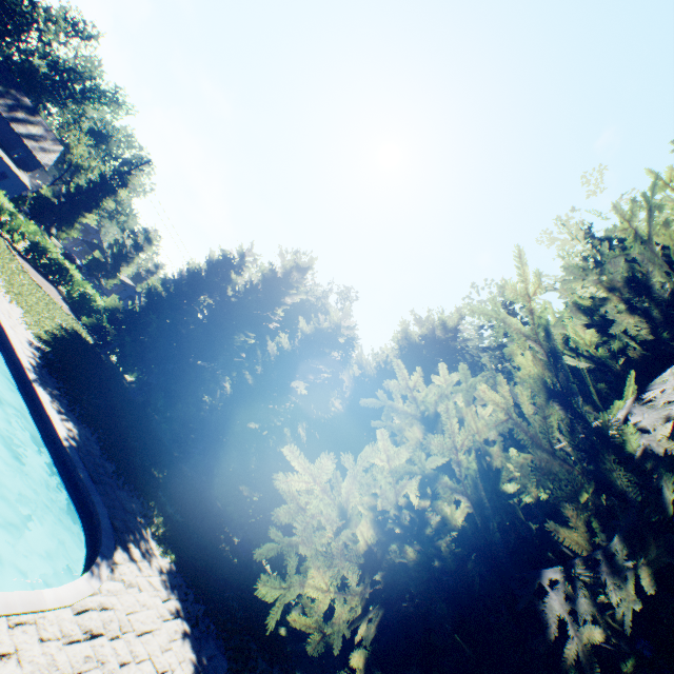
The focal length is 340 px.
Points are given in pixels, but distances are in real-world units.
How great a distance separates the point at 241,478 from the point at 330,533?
11660 millimetres

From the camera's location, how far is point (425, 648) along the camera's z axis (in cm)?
394

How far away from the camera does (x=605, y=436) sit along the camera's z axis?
308 centimetres

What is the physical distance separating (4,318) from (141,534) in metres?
8.98

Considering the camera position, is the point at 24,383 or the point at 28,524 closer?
the point at 28,524

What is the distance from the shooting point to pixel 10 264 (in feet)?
59.4

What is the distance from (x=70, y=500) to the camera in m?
7.59

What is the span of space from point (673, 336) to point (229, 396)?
55.3ft

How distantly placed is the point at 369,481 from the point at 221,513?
15.8 m

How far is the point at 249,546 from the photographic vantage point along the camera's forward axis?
14.3 meters

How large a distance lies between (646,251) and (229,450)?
16.6 m

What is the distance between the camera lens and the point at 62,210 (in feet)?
152

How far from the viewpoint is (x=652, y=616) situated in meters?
2.95

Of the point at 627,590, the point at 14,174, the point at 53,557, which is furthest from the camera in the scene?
the point at 14,174

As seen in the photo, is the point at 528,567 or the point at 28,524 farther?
the point at 28,524

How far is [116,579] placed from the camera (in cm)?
617

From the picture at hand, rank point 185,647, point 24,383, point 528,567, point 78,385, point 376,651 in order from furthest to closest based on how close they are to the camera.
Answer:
point 78,385, point 24,383, point 185,647, point 528,567, point 376,651

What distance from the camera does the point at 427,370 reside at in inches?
693

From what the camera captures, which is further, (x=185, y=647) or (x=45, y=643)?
(x=185, y=647)

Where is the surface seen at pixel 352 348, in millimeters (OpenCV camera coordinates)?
(1937, 1403, 42750)

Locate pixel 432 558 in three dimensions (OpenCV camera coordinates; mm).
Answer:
(1051, 2444, 3715)

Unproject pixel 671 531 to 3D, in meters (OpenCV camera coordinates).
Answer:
(2.65, 1.54, 2.67)

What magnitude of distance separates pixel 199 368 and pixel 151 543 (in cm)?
1316
